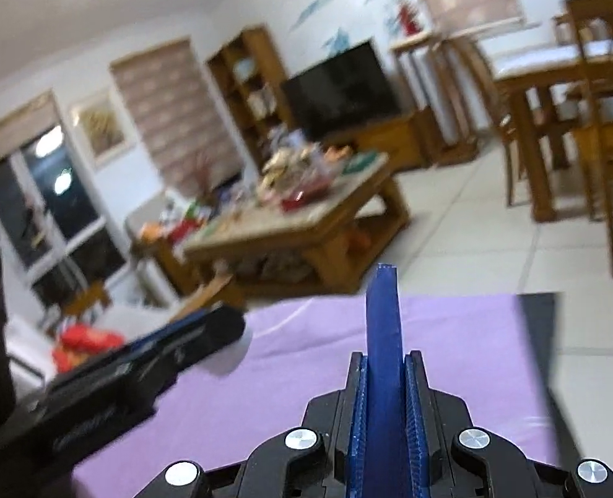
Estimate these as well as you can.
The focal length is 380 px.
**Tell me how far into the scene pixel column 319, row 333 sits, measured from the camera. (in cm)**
The camera is 41.7 cm from pixel column 319, row 333.

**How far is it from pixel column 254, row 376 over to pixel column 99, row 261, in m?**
Roughly 3.591 m.

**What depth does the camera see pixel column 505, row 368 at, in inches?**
Close to 10.0 in.

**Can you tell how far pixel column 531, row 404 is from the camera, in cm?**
The camera is 21.4 cm from pixel column 531, row 404.

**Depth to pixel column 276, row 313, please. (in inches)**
Somewhere near 19.9 in.

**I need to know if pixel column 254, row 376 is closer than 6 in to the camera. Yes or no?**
No.

